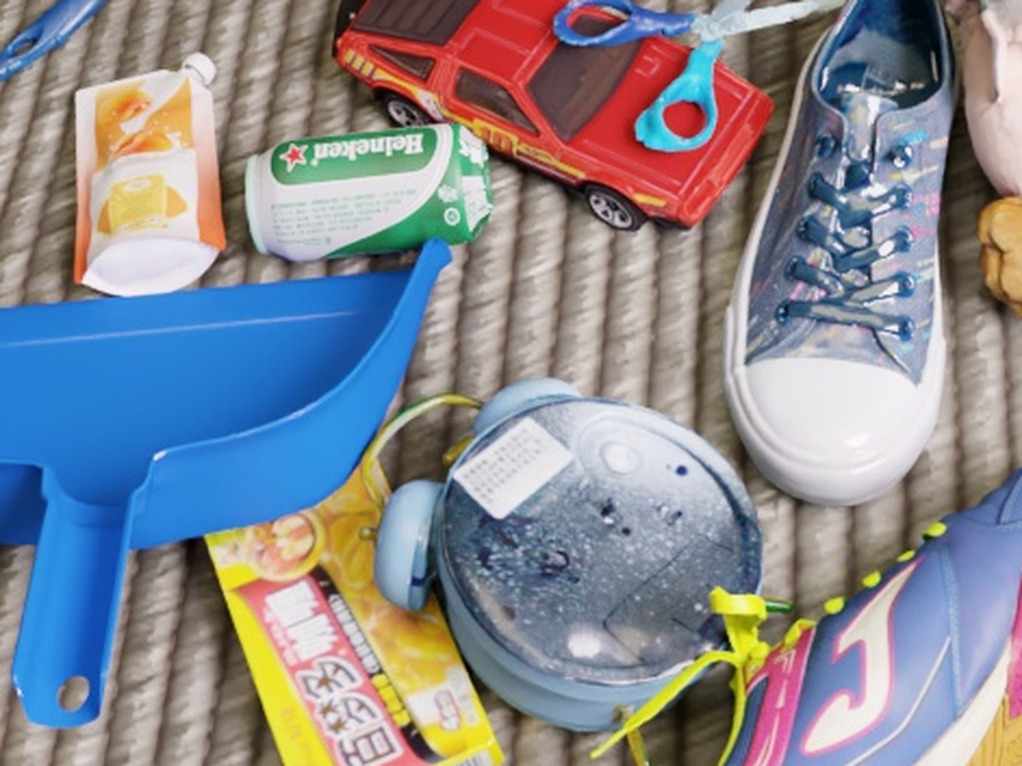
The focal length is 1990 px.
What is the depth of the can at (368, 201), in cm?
85.7
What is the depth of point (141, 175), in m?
0.89
